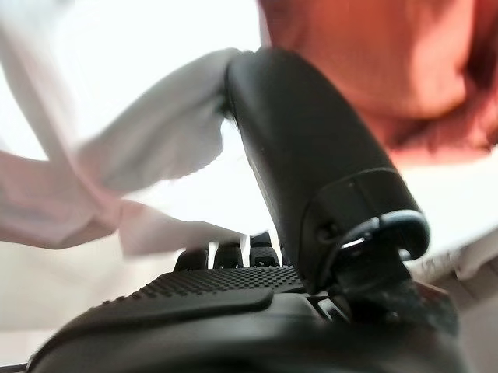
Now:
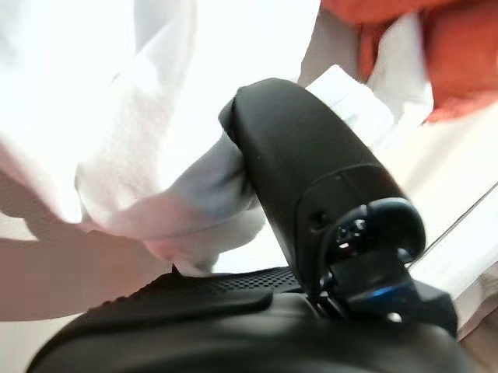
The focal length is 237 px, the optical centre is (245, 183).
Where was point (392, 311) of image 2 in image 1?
on the gripper
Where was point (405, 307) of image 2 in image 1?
on the gripper
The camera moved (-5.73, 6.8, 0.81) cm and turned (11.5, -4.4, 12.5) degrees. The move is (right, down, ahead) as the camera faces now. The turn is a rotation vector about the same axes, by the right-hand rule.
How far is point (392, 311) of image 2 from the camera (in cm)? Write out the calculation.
Match in image 1: it moves with the camera, so can't triangulate
Estimated depth ≈ 5.2 cm
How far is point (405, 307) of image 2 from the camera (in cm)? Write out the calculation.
Match in image 1: it moves with the camera, so can't triangulate
Estimated depth ≈ 5.2 cm
